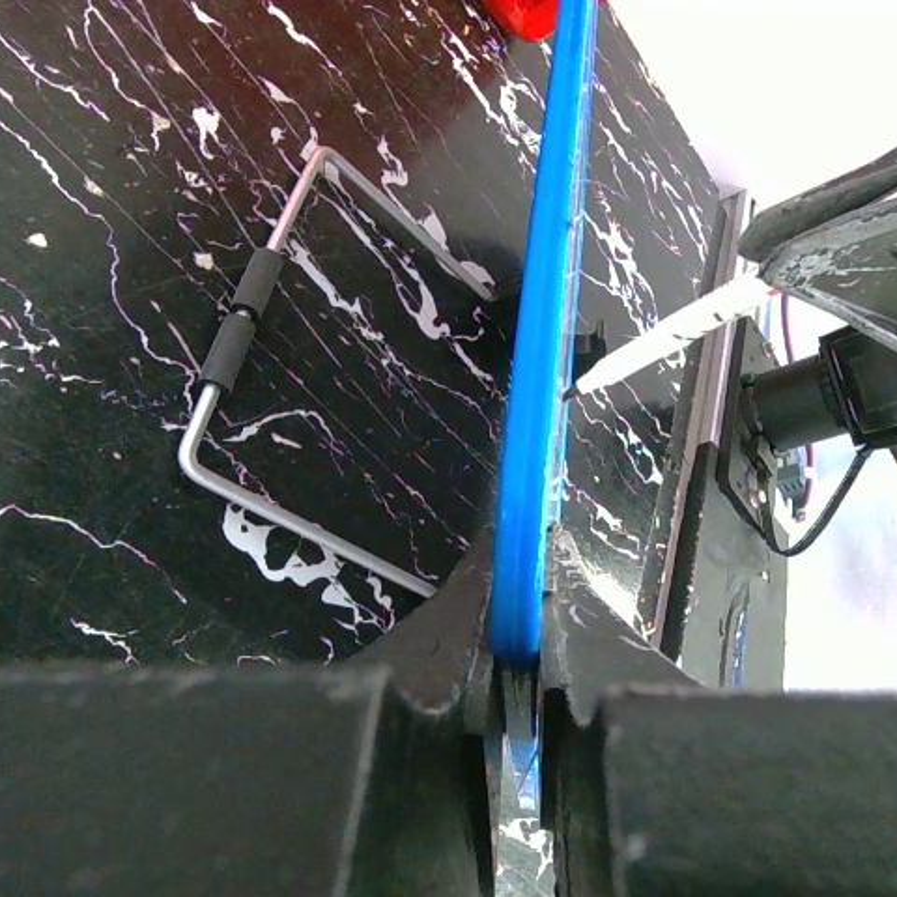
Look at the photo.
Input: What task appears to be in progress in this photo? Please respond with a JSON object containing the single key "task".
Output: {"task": "holding a blue object in one gripper while another gripper brings a white pen-like object to it"}
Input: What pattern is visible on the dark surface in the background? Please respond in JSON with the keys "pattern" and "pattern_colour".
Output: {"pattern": "marble-like veins", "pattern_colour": "white"}
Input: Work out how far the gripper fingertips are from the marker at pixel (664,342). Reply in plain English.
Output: The straight-line distance between the gripper tips and the marker at pixel (664,342) is 10.1 cm.
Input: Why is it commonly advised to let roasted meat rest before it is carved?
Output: Resting helps the meat retain its juices when it is cut.
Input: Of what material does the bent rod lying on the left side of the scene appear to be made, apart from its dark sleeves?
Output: Silver-coloured metal
